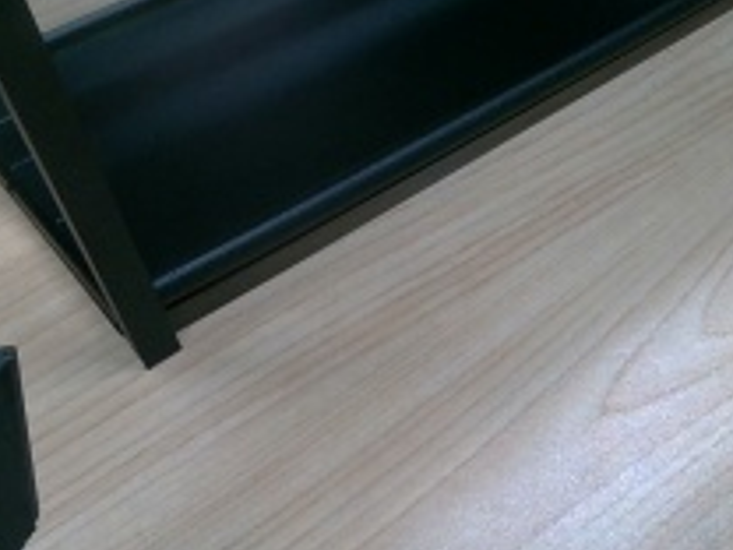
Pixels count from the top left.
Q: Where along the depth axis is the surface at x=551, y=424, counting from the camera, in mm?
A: about 133 mm
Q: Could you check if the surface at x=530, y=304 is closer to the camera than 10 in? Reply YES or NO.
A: YES
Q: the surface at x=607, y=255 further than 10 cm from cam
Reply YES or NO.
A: YES
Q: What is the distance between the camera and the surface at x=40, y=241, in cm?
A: about 20 cm
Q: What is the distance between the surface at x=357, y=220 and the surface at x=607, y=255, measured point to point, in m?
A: about 0.06 m
